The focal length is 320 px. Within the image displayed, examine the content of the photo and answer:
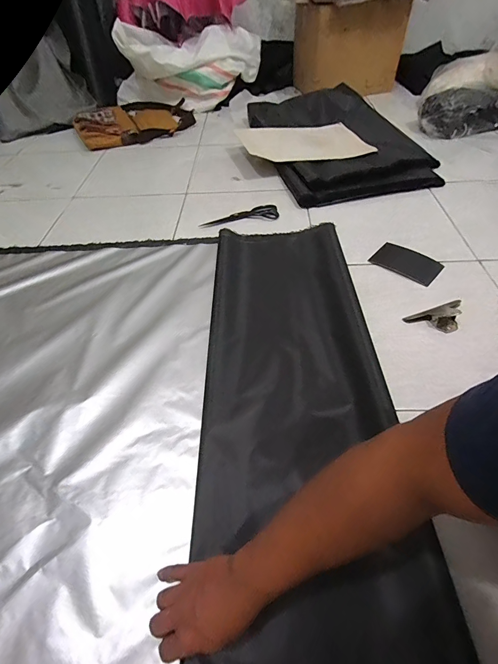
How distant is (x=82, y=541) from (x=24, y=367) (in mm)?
374

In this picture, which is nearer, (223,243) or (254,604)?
(254,604)

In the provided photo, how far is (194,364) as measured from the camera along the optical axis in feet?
2.090

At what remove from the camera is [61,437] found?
0.562 m

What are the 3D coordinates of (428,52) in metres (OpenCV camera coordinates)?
(0.969, -1.511, 1.707)

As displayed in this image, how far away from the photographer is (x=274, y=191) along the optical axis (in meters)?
1.065

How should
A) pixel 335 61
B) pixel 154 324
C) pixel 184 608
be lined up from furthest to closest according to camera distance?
pixel 335 61 > pixel 154 324 > pixel 184 608

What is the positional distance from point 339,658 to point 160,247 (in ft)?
2.891

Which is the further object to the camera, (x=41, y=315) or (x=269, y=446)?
(x=41, y=315)

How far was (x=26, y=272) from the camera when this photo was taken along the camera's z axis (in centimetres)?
82.2

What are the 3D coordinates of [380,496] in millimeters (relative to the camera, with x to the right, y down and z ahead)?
(107, 135, 258)

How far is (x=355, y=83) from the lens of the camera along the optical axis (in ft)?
5.165

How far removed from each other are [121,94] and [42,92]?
339mm

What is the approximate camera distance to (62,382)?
624mm

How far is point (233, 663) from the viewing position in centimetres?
37.1

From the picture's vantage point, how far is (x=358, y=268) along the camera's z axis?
78.6cm

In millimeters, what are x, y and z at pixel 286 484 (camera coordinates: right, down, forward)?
(58, 238, 493)

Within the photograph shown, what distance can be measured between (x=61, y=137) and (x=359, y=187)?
4.352ft

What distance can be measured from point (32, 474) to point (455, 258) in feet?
3.383

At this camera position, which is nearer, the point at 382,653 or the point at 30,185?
the point at 382,653

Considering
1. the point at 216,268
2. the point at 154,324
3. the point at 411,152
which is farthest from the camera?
the point at 411,152

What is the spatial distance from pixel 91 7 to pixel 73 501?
6.436ft

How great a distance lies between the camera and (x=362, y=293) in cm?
72.7
